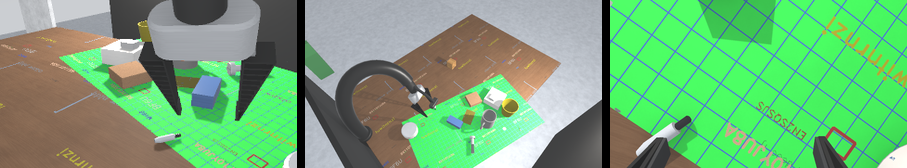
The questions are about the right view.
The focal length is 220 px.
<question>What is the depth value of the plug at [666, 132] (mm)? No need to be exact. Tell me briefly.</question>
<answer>Roughly 152 millimetres from the viewpoint.</answer>
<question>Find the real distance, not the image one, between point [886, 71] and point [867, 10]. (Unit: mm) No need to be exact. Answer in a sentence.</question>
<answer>They're about 47 millimetres apart.</answer>
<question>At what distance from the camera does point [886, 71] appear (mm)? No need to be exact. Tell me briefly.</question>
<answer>Approximately 165 millimetres.</answer>
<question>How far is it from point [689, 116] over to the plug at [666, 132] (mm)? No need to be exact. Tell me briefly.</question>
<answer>approx 18 millimetres</answer>
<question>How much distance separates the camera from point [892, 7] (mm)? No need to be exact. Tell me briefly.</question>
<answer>163 millimetres or so.</answer>
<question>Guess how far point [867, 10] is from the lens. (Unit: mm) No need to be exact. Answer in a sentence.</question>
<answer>The depth is 162 millimetres.</answer>
